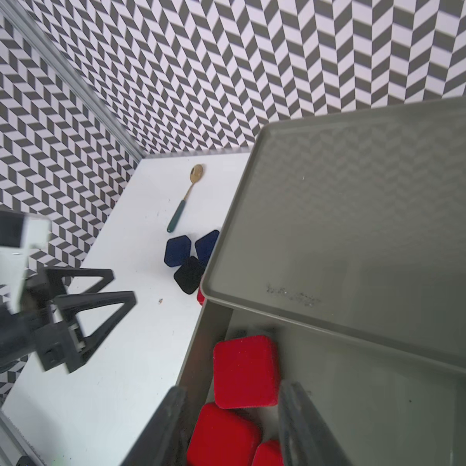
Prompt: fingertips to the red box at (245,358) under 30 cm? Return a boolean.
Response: True

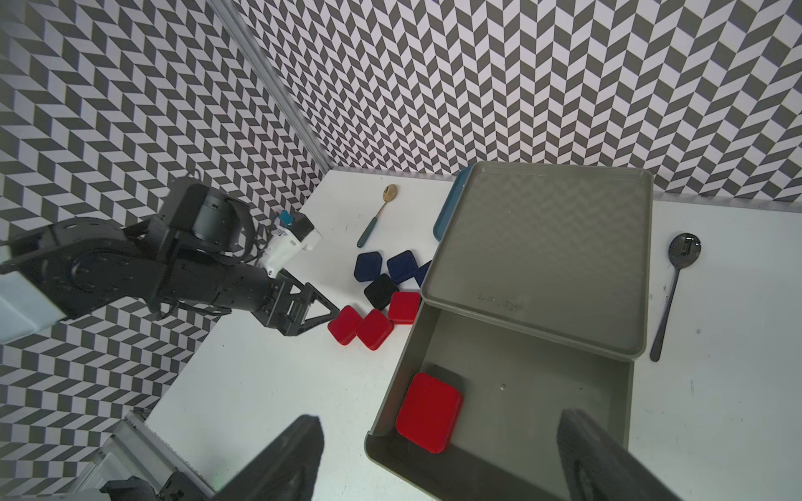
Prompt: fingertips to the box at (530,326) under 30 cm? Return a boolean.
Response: True

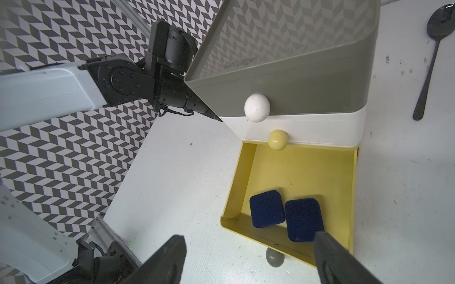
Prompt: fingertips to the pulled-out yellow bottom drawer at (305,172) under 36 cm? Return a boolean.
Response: True

